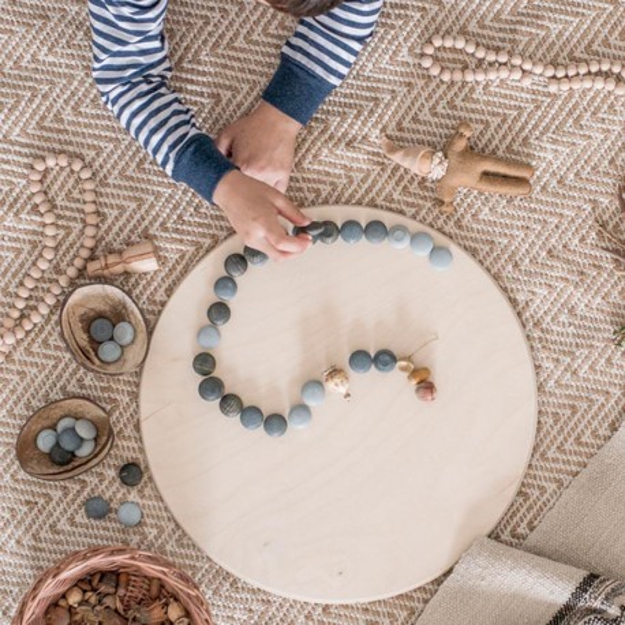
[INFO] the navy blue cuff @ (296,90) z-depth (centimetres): 127
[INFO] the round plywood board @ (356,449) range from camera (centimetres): 130
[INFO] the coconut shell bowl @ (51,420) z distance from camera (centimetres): 130
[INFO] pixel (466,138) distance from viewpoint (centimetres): 129
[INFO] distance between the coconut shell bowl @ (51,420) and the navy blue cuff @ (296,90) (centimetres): 43
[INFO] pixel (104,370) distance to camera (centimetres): 129
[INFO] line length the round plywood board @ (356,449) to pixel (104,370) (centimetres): 28
